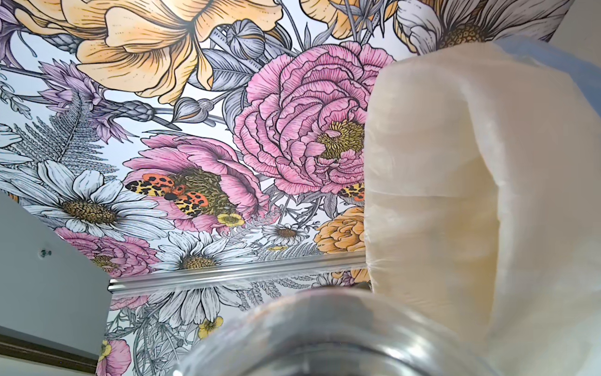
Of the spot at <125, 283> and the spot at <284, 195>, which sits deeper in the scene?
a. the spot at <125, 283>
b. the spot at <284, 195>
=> a
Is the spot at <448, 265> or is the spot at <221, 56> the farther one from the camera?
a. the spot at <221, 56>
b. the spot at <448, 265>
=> a
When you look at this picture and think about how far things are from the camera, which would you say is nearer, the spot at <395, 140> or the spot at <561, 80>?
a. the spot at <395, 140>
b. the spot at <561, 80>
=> b
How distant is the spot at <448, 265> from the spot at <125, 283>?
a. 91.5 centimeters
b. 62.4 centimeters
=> a
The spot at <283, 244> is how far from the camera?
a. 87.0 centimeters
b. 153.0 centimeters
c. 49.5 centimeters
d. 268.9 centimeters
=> a
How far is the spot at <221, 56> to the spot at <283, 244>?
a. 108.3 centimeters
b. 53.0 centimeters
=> b
